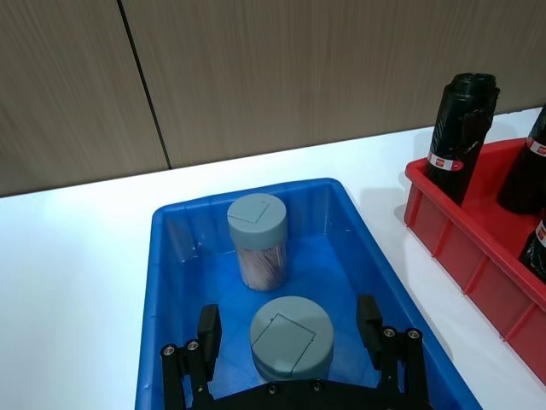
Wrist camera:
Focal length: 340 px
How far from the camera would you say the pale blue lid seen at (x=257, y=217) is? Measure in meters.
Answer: The camera is 0.267 meters from the pale blue lid seen at (x=257, y=217).
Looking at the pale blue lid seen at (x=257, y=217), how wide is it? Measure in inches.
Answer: Around 1.8 inches across.
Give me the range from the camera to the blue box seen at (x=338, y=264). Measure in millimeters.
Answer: The depth is 328 millimeters.
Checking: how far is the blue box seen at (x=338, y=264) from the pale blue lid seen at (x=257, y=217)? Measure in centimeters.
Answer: Close to 10.9 centimeters.
